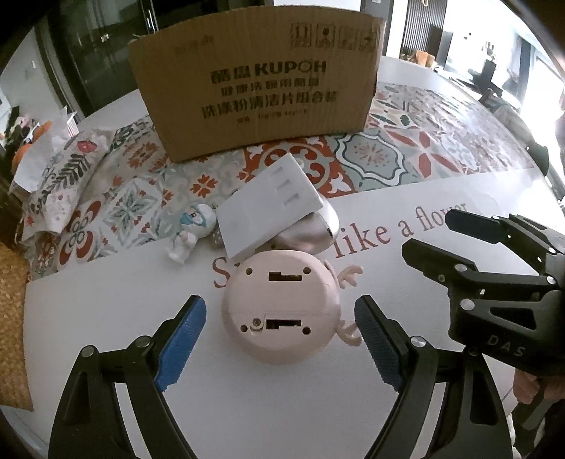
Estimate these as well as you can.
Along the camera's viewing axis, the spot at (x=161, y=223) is 18.2 cm out.
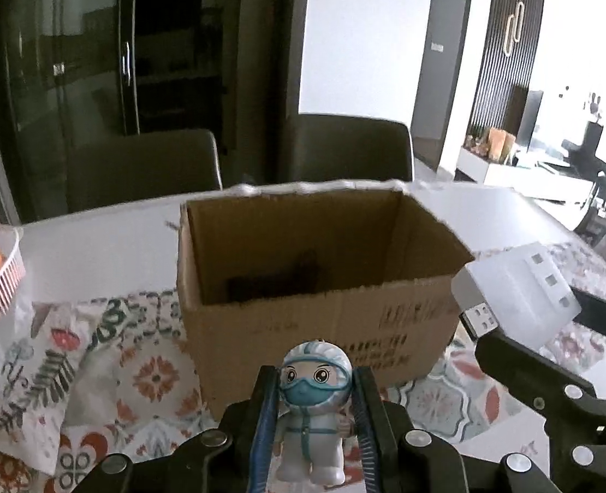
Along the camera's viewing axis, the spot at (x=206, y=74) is 143.2 cm out.
